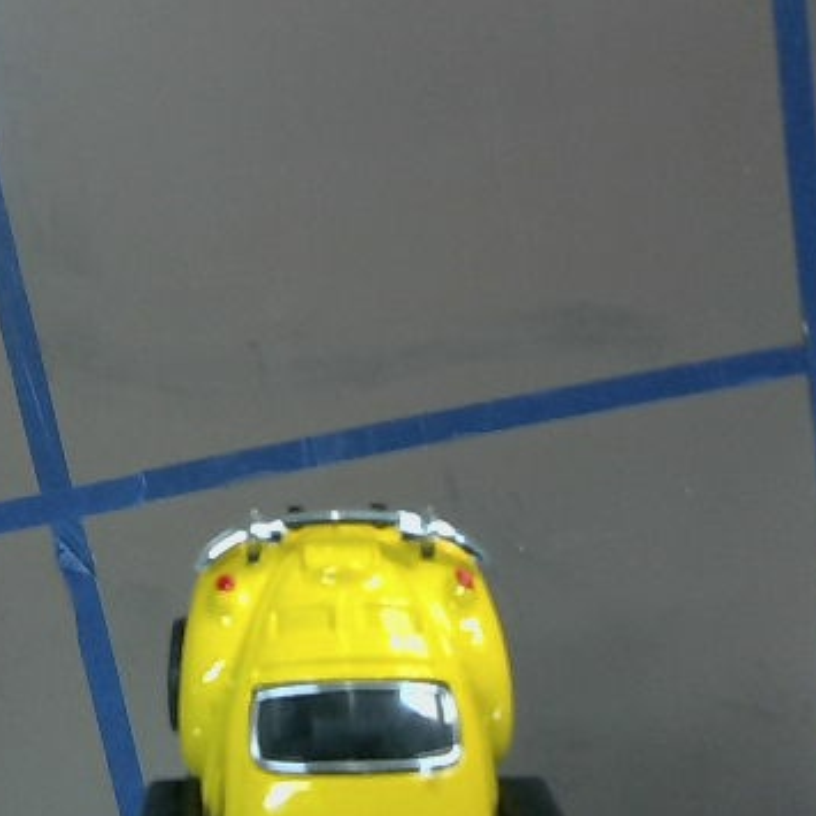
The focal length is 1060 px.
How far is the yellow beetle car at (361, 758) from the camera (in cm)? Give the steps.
True size ≈ 4.2 cm
Edge pixels: (185, 758), (499, 758)
Apparent size = 499 - 185 = 314 px
Depth = focal length · true size / apparent size = 1060 · 4.2 / 314 = 14.2 cm
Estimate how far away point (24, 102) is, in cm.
30.6
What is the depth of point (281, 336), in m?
0.321
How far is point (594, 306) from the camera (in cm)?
32.2
